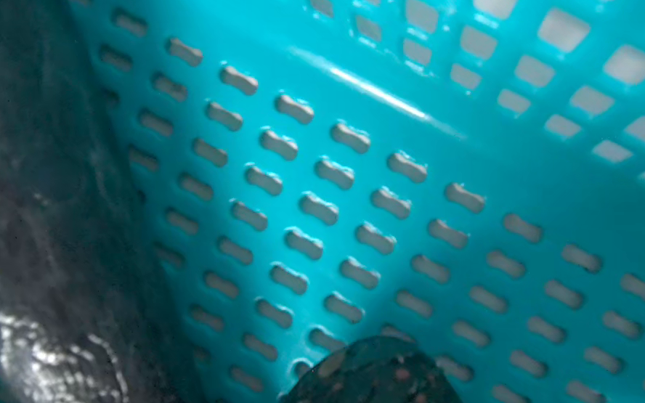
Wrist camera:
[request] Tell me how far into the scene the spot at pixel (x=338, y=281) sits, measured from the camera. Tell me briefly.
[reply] Approximately 12.2 centimetres.
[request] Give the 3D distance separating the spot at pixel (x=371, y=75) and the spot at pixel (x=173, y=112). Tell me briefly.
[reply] It comes to 5.1 centimetres.
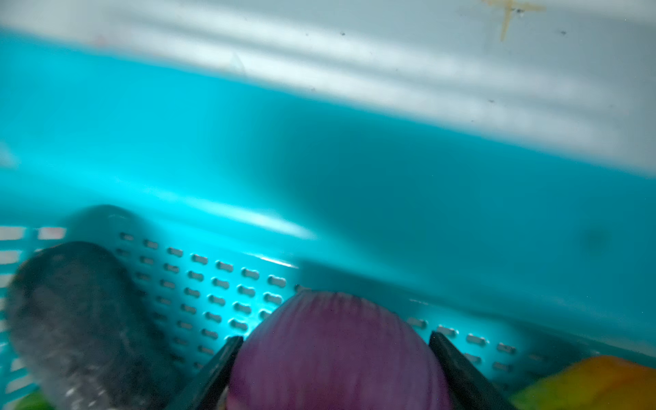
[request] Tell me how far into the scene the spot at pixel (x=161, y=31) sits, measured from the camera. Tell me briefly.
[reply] Approximately 13.3 centimetres.
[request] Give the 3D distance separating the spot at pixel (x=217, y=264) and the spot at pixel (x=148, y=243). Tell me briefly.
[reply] It comes to 4.1 centimetres.
